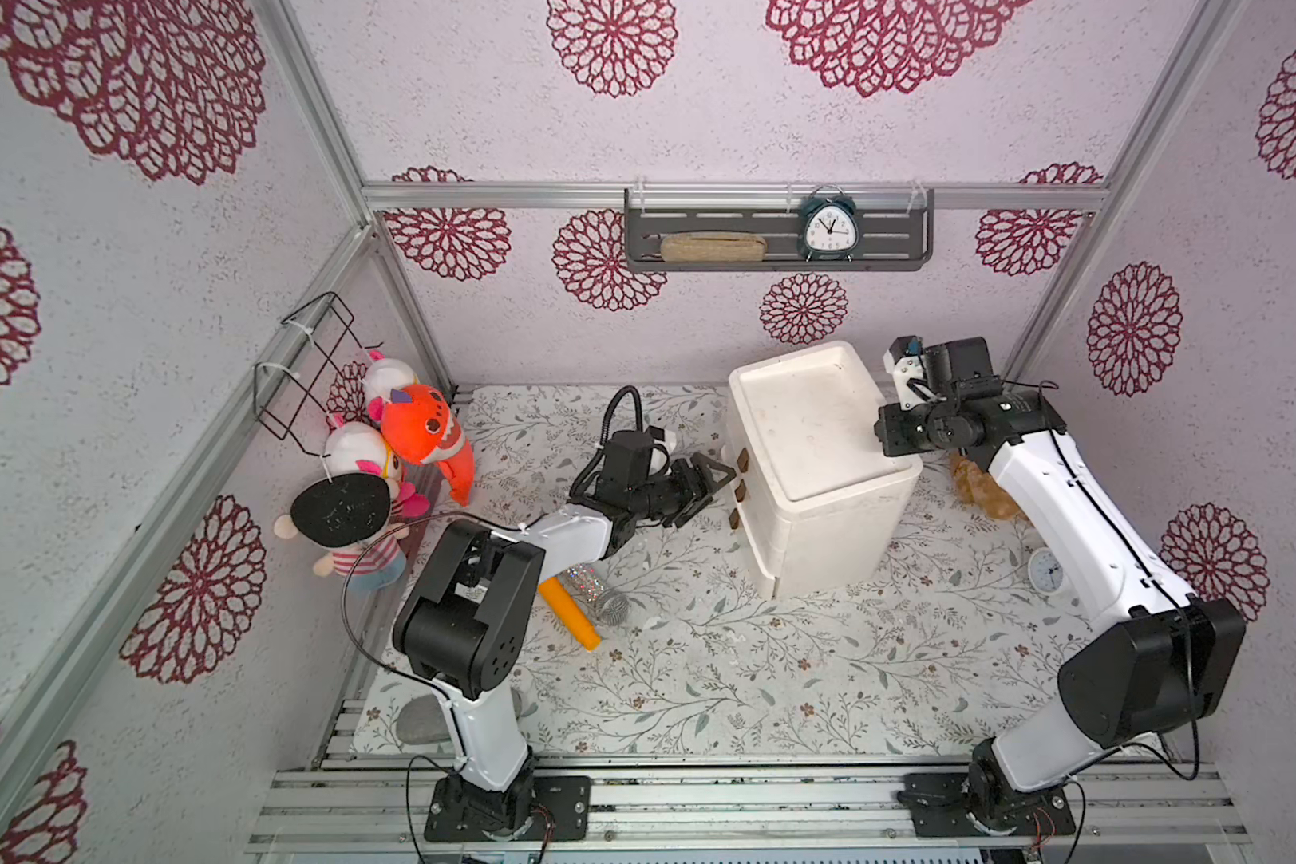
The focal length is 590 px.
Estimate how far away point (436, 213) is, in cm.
98.0
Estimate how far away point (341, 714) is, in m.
0.852
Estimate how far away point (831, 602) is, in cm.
94.1
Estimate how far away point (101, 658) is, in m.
0.525
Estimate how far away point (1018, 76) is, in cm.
83.6
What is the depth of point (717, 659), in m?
0.884
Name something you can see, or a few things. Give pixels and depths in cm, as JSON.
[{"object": "white three-drawer cabinet", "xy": [825, 502], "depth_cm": 76.0}, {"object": "glitter silver microphone", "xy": [604, 609], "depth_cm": 88.6}, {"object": "orange microphone", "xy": [559, 597], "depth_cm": 92.0}, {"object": "pink white plush doll", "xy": [361, 448], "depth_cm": 87.4}, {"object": "black wire basket", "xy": [296, 396], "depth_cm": 77.4}, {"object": "green alarm clock", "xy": [830, 226], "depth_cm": 91.5}]
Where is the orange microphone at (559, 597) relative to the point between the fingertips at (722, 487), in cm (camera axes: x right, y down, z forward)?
-25.4, 17.0, -1.2
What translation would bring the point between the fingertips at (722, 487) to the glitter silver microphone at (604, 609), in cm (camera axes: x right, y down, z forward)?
-17.8, 17.9, -4.6
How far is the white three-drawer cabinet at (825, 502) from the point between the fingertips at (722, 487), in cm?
21.3
